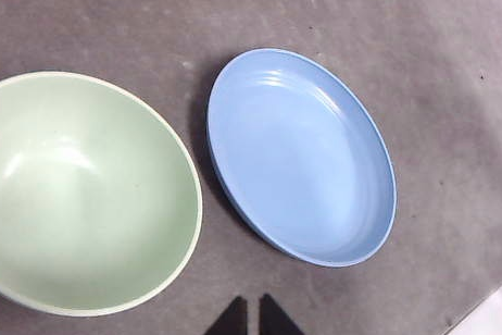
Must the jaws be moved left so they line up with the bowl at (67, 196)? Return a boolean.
true
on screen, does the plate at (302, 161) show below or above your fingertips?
above
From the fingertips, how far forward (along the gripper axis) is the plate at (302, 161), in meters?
0.314
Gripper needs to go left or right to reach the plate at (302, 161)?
right
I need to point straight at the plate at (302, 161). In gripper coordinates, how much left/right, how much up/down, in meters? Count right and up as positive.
(0.042, -0.056)
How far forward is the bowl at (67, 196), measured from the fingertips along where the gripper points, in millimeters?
181
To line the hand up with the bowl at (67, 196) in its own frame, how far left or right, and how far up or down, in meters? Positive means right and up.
(-0.116, -0.039)
